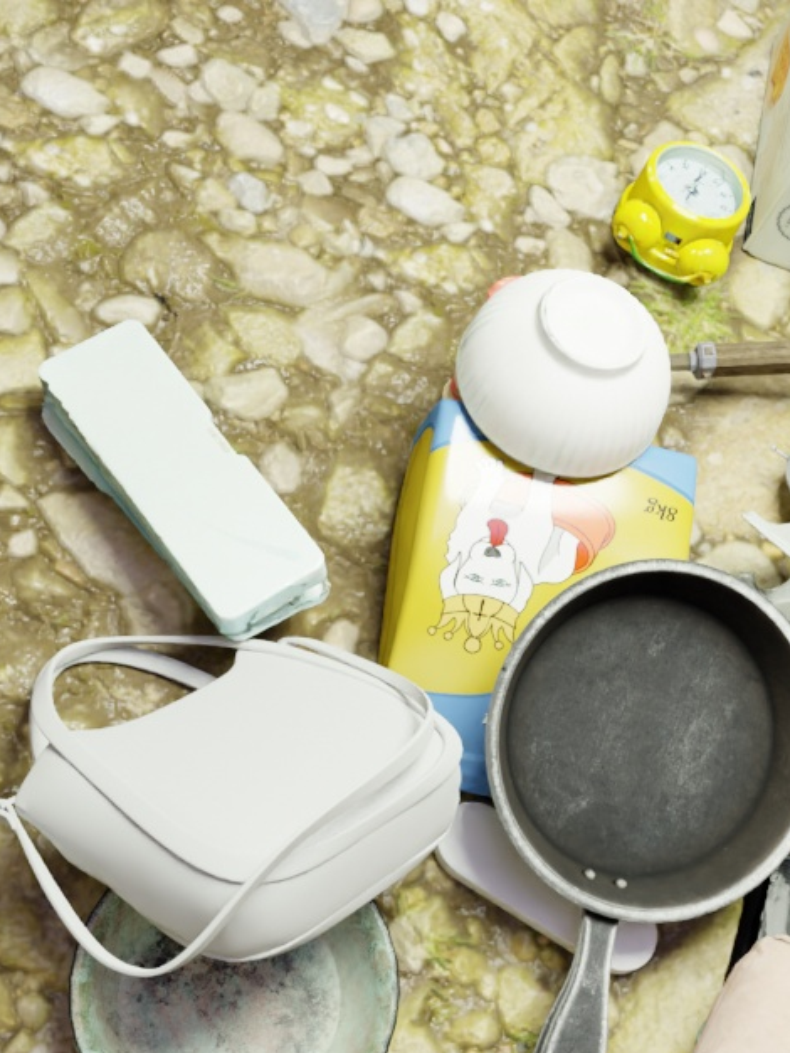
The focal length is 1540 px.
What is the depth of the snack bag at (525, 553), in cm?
86.0
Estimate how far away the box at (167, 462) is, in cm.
83.2
